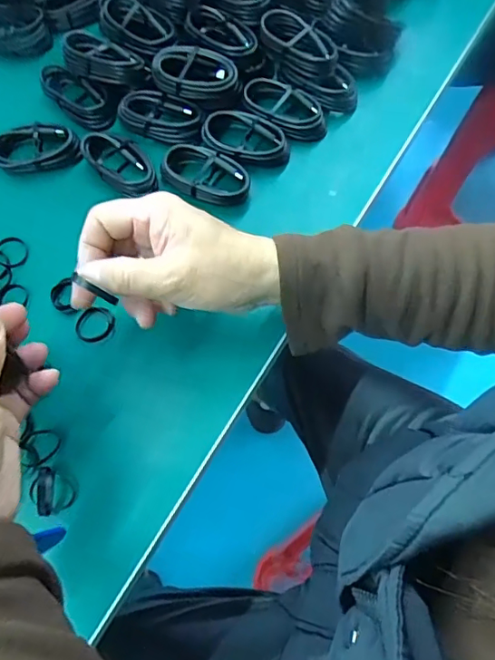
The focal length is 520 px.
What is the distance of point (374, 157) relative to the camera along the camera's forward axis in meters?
0.43

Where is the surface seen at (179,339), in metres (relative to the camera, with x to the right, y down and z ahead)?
(-0.050, 0.007, 0.383)

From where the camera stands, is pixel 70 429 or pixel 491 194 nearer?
pixel 70 429

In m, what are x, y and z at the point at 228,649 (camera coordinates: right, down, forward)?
(-0.018, 0.302, 0.489)

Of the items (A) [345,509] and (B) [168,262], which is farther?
(A) [345,509]

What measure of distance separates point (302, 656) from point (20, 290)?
0.34m

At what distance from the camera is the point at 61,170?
0.43 metres

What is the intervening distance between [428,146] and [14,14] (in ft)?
2.47

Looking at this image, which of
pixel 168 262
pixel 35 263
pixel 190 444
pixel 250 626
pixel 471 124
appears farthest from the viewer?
pixel 471 124

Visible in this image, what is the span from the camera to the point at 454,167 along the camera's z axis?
3.371 ft

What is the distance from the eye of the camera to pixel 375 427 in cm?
52.4

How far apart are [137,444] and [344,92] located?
326 millimetres

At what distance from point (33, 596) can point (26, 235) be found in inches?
10.91

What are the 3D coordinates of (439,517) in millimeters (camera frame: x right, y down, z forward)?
(66, 64, 177)

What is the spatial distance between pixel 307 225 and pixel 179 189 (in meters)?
0.11

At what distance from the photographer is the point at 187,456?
354mm

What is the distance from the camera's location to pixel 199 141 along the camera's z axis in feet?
1.40

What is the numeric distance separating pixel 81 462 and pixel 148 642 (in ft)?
0.92

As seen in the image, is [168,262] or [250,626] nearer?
[168,262]

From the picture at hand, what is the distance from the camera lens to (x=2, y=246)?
0.41 metres

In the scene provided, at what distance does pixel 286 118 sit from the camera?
16.69 inches

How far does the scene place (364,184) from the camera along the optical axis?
419 mm

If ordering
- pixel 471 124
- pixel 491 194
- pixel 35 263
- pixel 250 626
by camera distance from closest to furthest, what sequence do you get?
1. pixel 35 263
2. pixel 250 626
3. pixel 471 124
4. pixel 491 194
